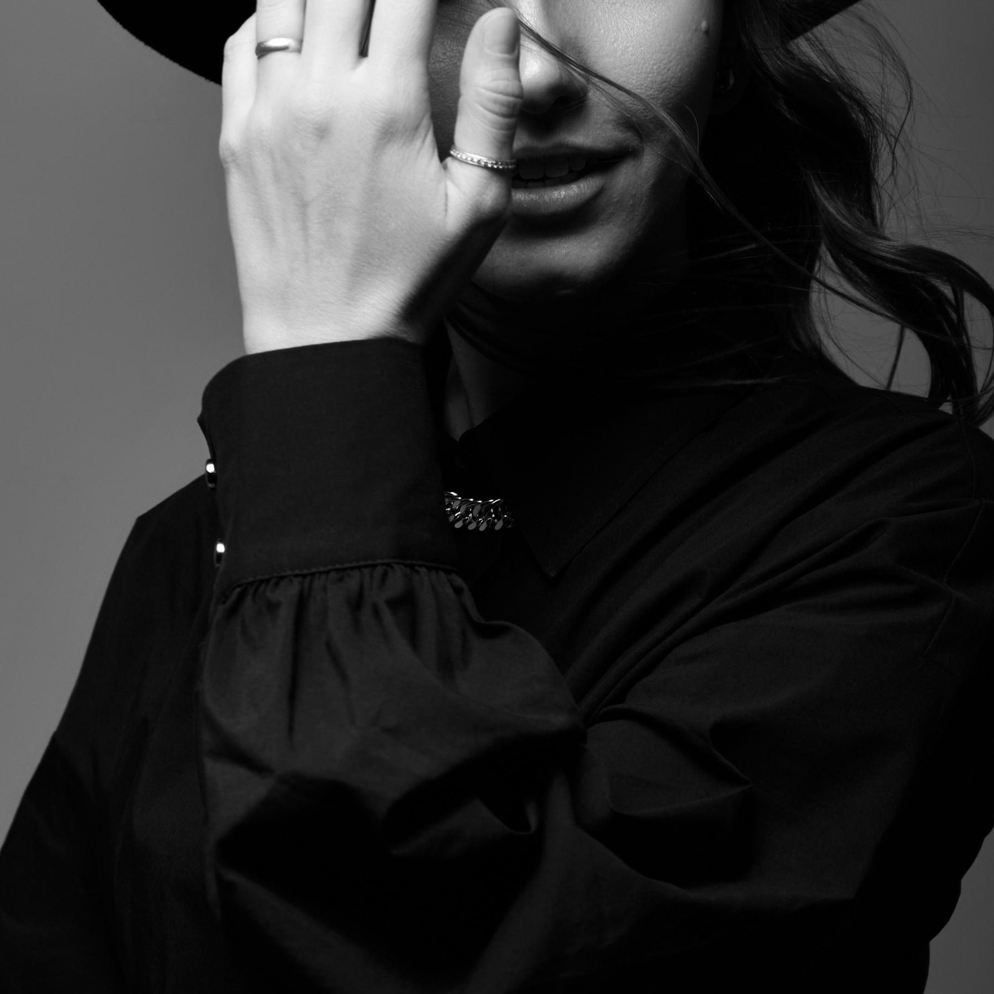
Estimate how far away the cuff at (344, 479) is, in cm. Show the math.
Edges: (311, 345), (337, 568)
Actual size ≈ 7.5 cm
Size in pixels = √((337 − 311)² + (568 − 345)²) = 225 px
Focal length ≈ 3100 px
Distance = focal length × actual size / size in pixels = 3100 × 7.5 / 225 = 103.3 cm
